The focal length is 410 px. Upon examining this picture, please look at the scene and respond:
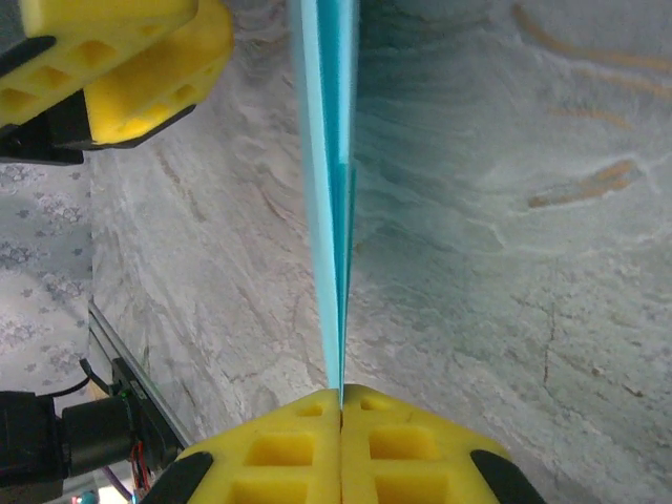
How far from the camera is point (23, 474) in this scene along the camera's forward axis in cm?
31.6

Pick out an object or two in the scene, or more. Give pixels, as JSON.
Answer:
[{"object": "blue paper", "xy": [328, 210]}]

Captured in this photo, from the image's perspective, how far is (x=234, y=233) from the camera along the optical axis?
233 millimetres

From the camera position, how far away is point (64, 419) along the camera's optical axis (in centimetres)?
36.4

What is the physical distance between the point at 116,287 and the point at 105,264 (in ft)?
0.20

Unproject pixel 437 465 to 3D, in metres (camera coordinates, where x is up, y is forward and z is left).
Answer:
(-0.031, 0.060, -0.015)

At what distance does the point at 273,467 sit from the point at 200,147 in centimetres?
24.2

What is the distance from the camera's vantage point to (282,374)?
0.20 meters

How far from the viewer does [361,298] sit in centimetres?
15.4

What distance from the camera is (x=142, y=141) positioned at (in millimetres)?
160

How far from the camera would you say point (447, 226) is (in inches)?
4.83

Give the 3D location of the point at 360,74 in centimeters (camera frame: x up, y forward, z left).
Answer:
(6.4, 14.7, -0.8)

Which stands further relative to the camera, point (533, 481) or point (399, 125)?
point (399, 125)

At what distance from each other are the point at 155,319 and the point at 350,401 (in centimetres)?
32.6

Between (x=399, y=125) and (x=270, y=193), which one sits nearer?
(x=399, y=125)

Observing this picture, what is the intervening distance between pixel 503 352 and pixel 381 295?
0.05 m

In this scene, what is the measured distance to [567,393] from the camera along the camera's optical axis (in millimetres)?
99
